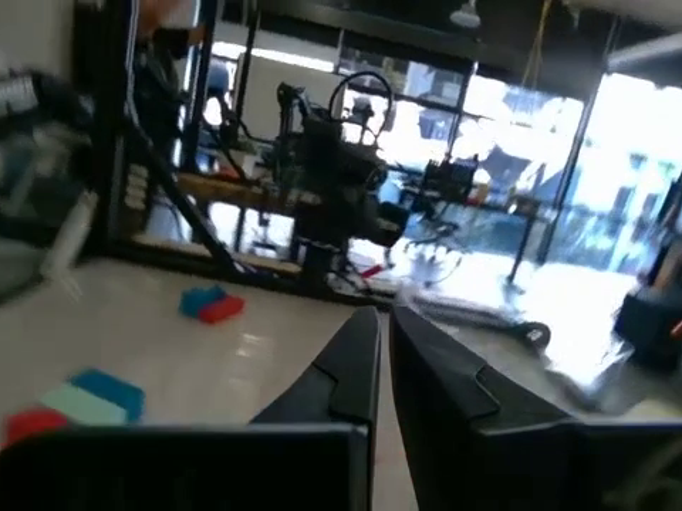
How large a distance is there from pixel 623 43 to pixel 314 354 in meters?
4.62

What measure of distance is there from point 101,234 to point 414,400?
76.2cm

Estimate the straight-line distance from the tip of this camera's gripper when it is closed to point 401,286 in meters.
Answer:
0.78

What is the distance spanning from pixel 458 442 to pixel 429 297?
0.81 metres

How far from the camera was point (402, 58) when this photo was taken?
4035 millimetres

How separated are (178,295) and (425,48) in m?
3.95

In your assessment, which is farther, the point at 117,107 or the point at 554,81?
the point at 554,81

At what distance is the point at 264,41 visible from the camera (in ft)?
13.14

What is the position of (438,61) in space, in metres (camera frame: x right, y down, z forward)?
(0.859, -1.704, 4.029)

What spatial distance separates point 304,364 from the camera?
551 mm

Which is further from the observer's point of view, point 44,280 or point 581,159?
point 581,159

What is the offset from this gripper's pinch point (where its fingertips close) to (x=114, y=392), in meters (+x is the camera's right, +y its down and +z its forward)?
(-0.198, 0.095, 0.272)

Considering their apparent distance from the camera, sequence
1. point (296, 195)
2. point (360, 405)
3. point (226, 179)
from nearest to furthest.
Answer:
point (360, 405)
point (296, 195)
point (226, 179)

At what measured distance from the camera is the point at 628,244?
4086 millimetres

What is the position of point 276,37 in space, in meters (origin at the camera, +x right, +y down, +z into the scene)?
(-0.558, -1.893, 4.000)

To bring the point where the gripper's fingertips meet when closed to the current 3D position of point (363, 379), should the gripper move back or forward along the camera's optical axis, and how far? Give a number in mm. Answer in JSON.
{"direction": "back", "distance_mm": 39}

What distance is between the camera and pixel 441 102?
4.10 m

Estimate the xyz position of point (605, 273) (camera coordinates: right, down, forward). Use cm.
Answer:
(243.7, 16.4, 418.5)

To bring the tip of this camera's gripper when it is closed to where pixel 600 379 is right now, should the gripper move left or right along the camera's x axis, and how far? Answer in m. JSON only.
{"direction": "right", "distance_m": 0.346}

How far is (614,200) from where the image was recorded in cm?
410.5

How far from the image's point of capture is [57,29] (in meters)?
3.27

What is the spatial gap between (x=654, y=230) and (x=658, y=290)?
0.65 metres

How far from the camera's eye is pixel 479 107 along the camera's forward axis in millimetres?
4083

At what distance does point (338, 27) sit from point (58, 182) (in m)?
3.75

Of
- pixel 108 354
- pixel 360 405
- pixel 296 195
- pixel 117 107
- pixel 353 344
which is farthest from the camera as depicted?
pixel 117 107

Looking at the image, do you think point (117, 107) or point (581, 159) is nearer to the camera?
point (117, 107)

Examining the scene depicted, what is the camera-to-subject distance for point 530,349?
0.74 meters
